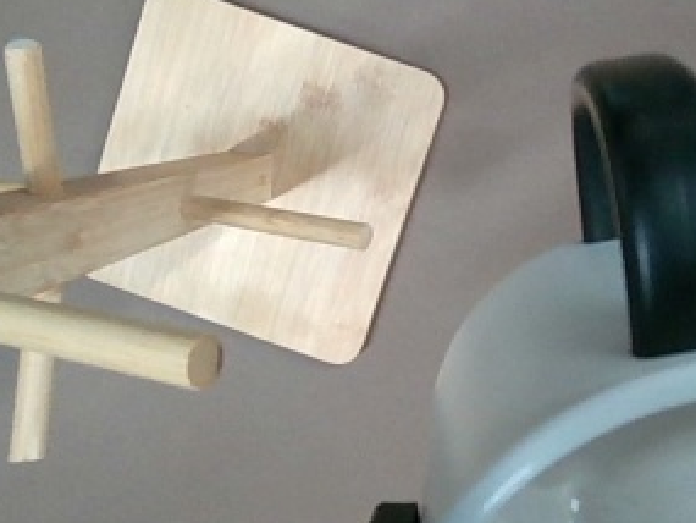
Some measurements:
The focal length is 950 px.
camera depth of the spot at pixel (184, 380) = 173 millimetres.
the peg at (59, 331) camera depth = 186 millimetres.
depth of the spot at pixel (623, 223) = 116 millimetres.
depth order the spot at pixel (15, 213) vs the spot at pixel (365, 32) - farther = The spot at pixel (365, 32).
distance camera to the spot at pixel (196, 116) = 503 millimetres.
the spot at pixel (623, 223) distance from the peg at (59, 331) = 114 millimetres.
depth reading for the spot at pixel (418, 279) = 505 millimetres.
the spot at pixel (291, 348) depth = 515 millimetres.
